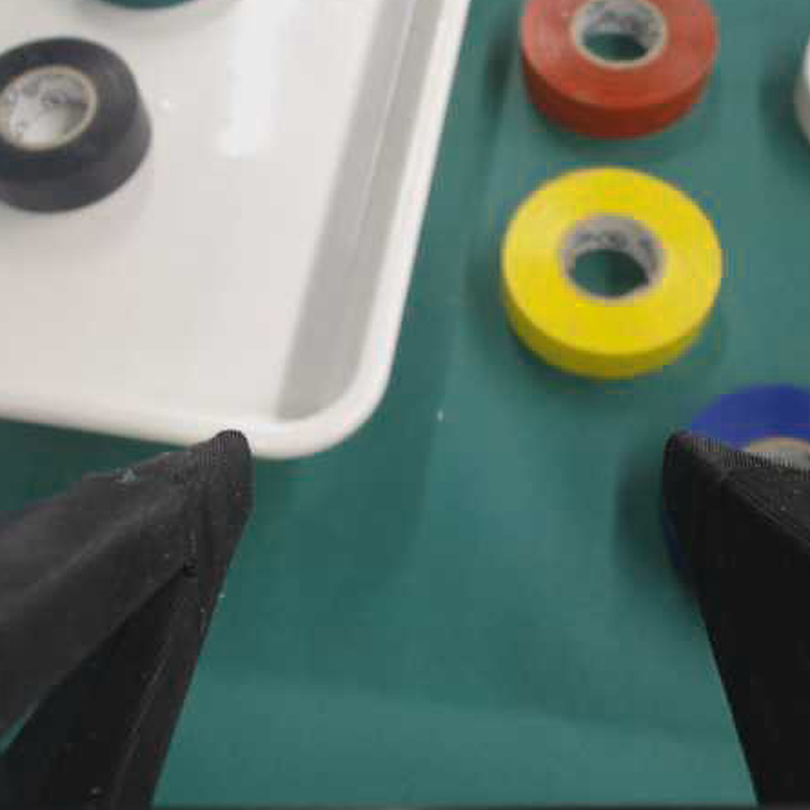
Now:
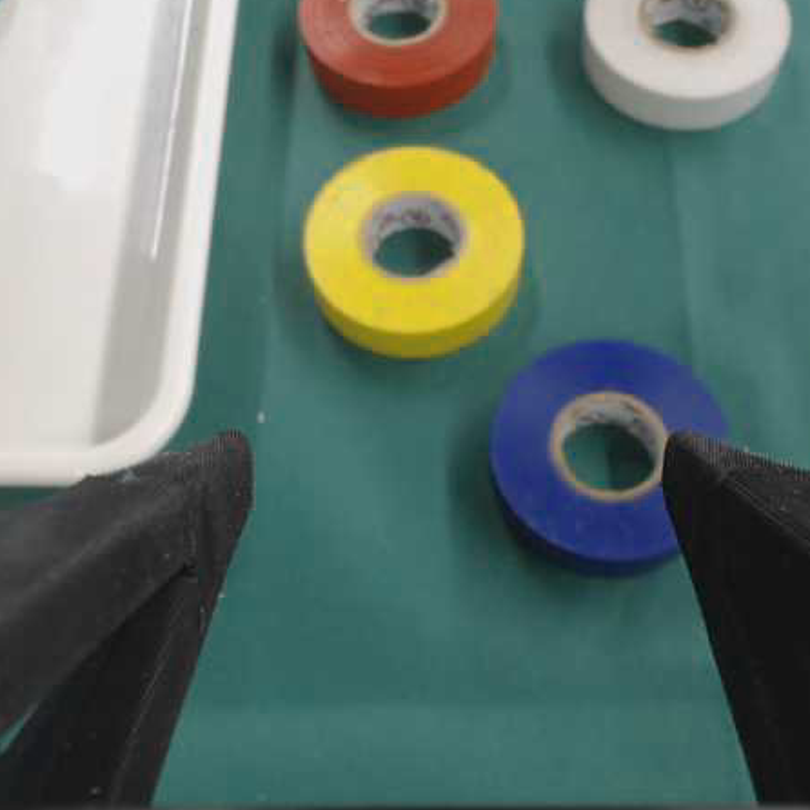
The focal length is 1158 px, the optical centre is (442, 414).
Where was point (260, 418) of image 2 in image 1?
[439, 416]
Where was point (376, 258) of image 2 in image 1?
[570, 274]
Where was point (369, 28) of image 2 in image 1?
[587, 47]
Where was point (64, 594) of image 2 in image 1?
on the gripper
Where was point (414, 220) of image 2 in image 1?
[611, 242]
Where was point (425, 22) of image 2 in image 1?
[643, 49]
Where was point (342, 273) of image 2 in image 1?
[536, 284]
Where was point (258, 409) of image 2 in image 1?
[438, 407]
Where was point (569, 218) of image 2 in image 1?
[764, 260]
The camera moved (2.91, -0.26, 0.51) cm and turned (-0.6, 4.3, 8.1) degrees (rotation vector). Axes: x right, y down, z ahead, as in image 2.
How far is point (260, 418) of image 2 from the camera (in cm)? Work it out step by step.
Match in image 1: (439, 416)
Lens distortion: small
Without the rotation = (439, 416) rotated by (0.6, -4.3, -8.1) degrees = (352, 410)
Shift in x = 352 - 260 = 92 px
Pixels from centre = 352 - 442 = -90 px
Depth = (focal length * move right - pixels from centre * move ahead) / shift = (1158 * 2.91 - (-90) * 0.51) / 92 = (3369.78 - (-45.9)) / 92 = 3415.68 / 92 = 37.1 cm
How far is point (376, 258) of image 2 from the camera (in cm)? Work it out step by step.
Match in image 1: (570, 274)
Lens distortion: small
Without the rotation = (570, 274) rotated by (0.6, -4.3, -8.1) degrees = (461, 252)
Shift in x = 461 - 376 = 85 px
Pixels from centre = 461 - 442 = 19 px
Depth = (focal length * move right - pixels from centre * move ahead) / shift = (1158 * 2.91 - 19 * 0.51) / 85 = (3369.78 - 9.69) / 85 = 3360.09 / 85 = 39.5 cm
